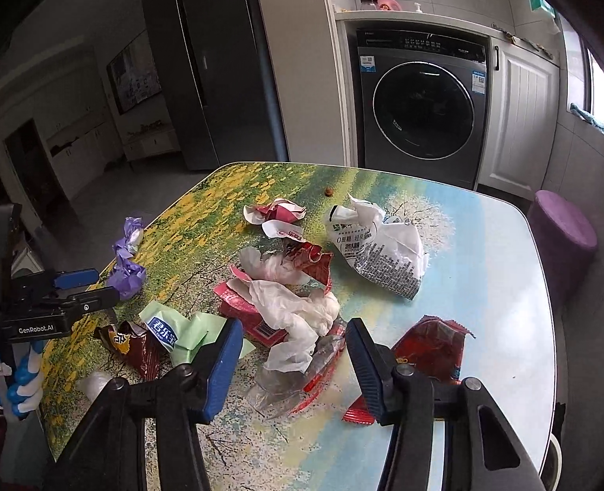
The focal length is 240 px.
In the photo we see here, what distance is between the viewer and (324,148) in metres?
1.17

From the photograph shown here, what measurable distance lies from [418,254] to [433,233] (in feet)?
0.28

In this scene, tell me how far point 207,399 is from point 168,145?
278.4 centimetres

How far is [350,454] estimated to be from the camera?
112 millimetres

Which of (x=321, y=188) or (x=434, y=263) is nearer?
(x=434, y=263)

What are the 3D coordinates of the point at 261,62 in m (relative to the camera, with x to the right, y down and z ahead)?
(-0.192, -0.932, 0.961)

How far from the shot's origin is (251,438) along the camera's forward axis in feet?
0.42

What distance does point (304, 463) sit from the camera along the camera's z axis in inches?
4.33

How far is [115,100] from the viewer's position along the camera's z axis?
2167 mm

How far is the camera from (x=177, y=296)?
23.6 cm

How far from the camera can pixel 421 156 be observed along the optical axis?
40.41 inches

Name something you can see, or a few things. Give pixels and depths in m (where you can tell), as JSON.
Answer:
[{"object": "red packet", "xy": [251, 310]}, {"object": "white tissue", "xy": [298, 318], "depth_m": 0.150}]

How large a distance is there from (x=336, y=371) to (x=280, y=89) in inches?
48.89

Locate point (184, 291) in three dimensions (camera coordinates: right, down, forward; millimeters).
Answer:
(-128, 49, 240)

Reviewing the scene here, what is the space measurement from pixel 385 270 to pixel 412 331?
0.199 ft

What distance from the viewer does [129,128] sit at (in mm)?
2428

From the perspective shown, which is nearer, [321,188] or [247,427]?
[247,427]

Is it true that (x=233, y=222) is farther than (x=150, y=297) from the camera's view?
Yes
